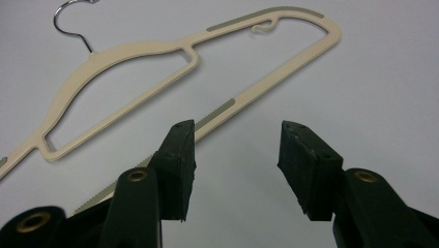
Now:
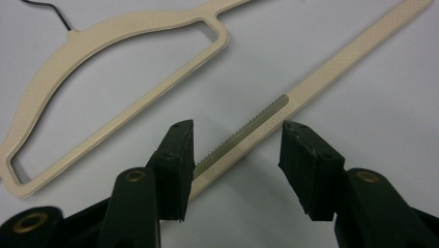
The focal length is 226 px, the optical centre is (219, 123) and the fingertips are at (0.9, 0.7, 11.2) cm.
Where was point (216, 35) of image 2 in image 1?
[191, 58]
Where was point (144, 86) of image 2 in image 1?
[139, 91]
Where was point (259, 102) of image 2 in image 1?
[216, 103]
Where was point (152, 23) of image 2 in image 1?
[148, 49]
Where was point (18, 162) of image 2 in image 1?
[49, 138]
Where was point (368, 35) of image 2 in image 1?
[293, 62]
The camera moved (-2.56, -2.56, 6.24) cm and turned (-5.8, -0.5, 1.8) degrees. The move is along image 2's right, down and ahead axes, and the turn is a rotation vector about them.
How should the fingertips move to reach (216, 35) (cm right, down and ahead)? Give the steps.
In image 1: (191, 58)
Lens distortion: small
Corrected for the turn = (191, 58) rotated by (5.8, 0.5, -1.8) degrees = (190, 33)
Disparity in x = 190 − 216 = -26 px
Pixels from centre = 190 − 219 = -29 px
Depth = (focal length × move right − pixels from centre × move ahead) ÷ disparity = (226 × (-2.56) − (-29) × 6.24) ÷ (-26) = (-578.56 − (-180.96)) ÷ (-26) = -397.6 ÷ (-26) = 15.3 cm
Right of the camera = (x − centre x) × depth ÷ focal length = (216 − 219) × 15.3 ÷ 226 = -0.2 cm
Down from the camera = (y − centre y) × depth ÷ focal length = (35 − 123) × 15.3 ÷ 226 = -6.0 cm
From the fingertips = (right, down, depth) − fingertips = (-0.2, -6.0, 15.3) − (0.9, 0.7, 11.2) = (-1.1, -6.7, 4.1) cm
Between the fingers? no
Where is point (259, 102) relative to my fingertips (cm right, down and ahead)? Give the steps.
In image 1: (216, 103)
Lens distortion: small
Corrected for the turn = (216, 103) rotated by (5.8, 0.5, -1.8) degrees = (217, 80)
Disparity in x = 217 − 259 = -42 px
Pixels from centre = 217 − 219 = -2 px
Depth = (focal length × move right − pixels from centre × move ahead) ÷ disparity = (226 × (-2.56) − (-2) × 6.24) ÷ (-42) = (-578.56 − (-12.48)) ÷ (-42) = -566.08 ÷ (-42) = 13.5 cm
Right of the camera = (x − centre x) × depth ÷ focal length = (259 − 219) × 13.5 ÷ 226 = 2.4 cm
Down from the camera = (y − centre y) × depth ÷ focal length = (102 − 123) × 13.5 ÷ 226 = -1.3 cm
From the fingertips = (right, down, depth) − fingertips = (2.4, -1.3, 13.5) − (0.9, 0.7, 11.2) = (1.5, -2.0, 2.3) cm
Between the fingers? no
